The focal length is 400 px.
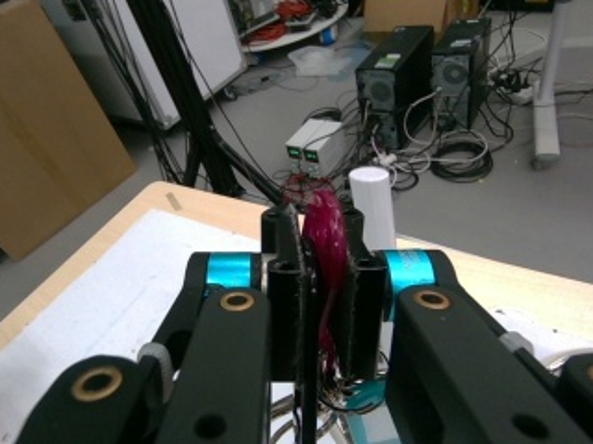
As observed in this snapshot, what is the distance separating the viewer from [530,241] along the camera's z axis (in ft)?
4.073

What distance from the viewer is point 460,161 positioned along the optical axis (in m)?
1.534

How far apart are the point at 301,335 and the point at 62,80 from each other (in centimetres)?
205.0

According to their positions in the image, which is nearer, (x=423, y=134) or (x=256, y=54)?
(x=423, y=134)

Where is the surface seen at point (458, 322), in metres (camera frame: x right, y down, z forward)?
(0.026, 0.016, 0.067)

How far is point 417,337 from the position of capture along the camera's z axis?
0.065 m

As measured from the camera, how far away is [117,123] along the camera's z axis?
8.169 feet

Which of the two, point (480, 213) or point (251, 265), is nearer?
point (251, 265)

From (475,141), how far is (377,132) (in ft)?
1.219

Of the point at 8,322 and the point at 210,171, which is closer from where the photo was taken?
the point at 8,322

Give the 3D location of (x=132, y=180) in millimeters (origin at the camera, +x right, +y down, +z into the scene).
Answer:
(-883, -225, 2107)

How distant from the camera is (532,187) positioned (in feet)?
4.555

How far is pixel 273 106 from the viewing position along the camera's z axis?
7.488ft

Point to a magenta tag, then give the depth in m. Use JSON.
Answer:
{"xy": [328, 246], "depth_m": 0.090}

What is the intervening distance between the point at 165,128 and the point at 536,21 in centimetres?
205.3

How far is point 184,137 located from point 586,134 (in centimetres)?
182.1

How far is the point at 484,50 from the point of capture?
157.3 cm

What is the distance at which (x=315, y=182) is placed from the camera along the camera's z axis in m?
1.672
